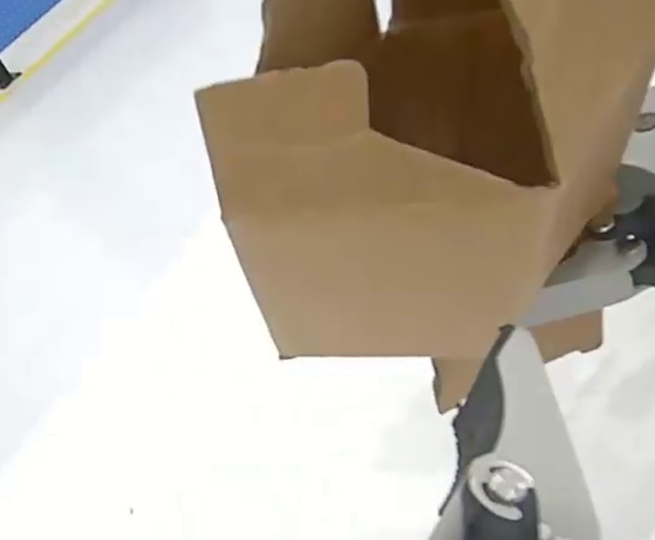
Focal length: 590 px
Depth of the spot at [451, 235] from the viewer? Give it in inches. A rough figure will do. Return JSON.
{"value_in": 6}
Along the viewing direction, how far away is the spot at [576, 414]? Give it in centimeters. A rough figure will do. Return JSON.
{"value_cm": 39}
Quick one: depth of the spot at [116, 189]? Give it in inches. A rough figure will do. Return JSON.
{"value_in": 73}
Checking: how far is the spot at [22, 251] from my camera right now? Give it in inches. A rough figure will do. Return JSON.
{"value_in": 69}
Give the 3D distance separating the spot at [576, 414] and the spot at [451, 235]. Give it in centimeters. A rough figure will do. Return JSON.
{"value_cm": 28}
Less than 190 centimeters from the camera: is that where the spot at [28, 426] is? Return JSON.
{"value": true}
